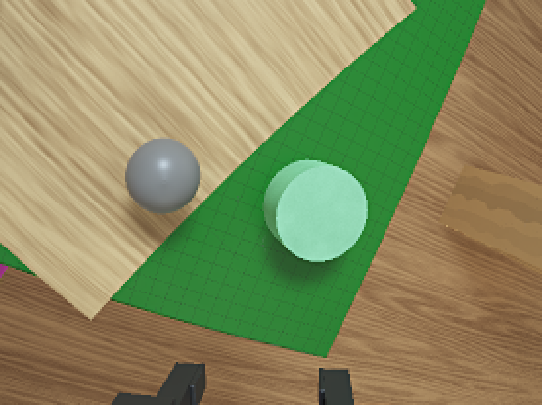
Would the ball remain out ahead of the end effector after it moves 3 cm forward? Answer yes or no. Yes
If the hand keeps moving straight where it points, how far until the fingertips are level with the cylinder in centimetres? Tell me briefly. Looks like 10.0 cm.
What's the approach distance from the fingertips to the spot at (38, 212) in centimetres? Tell me briefly. About 6.9 cm, forward only.
In order to align with the cylinder, should the arm translate left or right? Tell me briefly. Right, no doubt.
